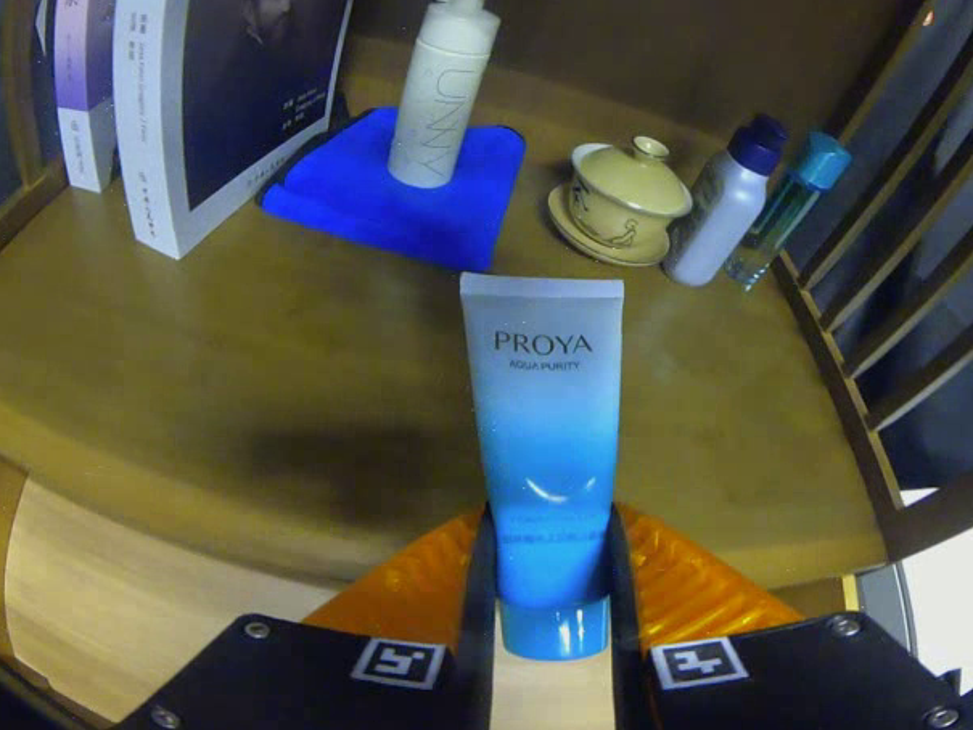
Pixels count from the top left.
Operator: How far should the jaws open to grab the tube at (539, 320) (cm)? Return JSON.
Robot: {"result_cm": 3.1}
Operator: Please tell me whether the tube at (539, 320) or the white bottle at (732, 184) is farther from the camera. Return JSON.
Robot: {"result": "white bottle"}
